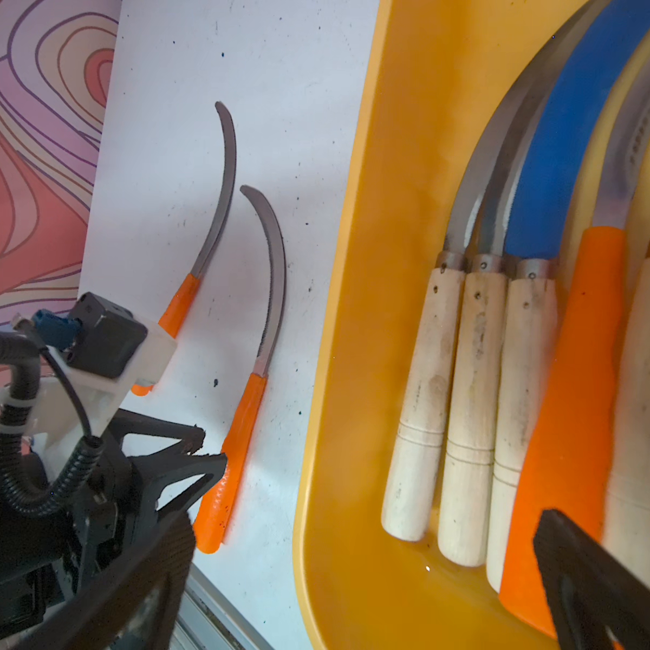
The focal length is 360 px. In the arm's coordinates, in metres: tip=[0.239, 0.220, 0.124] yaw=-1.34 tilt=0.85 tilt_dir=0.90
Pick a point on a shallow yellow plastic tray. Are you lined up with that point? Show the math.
Shallow yellow plastic tray: pixel (361, 570)
Where the gripper would land if lowered vertically: (481, 472)
Error right in the picture ≈ -0.057 m
Error up in the picture ≈ -0.047 m
Picture right, in the arm's axes = (cos(yaw), sin(yaw)) = (cos(-1.34), sin(-1.34)) = (0.229, -0.973)
Picture up, in the arm's axes = (-sin(yaw), cos(yaw)) = (0.973, 0.229)
Move = error right · picture right + error up · picture up = -0.057 · (0.229, -0.973) + (-0.047) · (0.973, 0.229) = (-0.059, 0.045) m
Target = tip + move = (0.239, 0.220) + (-0.059, 0.045) = (0.180, 0.265) m
Length of the move = √((-0.059)² + 0.045²) = 0.074 m
Lined up (within 0.02 m)? 0.074 ≥ 0.02, so no
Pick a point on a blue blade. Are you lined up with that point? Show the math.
Blue blade: pixel (621, 25)
Where the gripper would land if lowered vertically: (481, 472)
Error right in the picture ≈ 0.068 m
Error up in the picture ≈ 0.186 m
Picture right, in the arm's axes = (cos(yaw), sin(yaw)) = (cos(-1.34), sin(-1.34)) = (0.229, -0.973)
Picture up, in the arm's axes = (-sin(yaw), cos(yaw)) = (0.973, 0.229)
Move = error right · picture right + error up · picture up = 0.068 · (0.229, -0.973) + 0.186 · (0.973, 0.229) = (0.197, -0.024) m
Target = tip + move = (0.239, 0.220) + (0.197, -0.024) = (0.436, 0.196) m
Length of the move = √(0.197² + (-0.024)²) = 0.198 m
Lined up (within 0.02 m)? 0.198 ≥ 0.02, so no
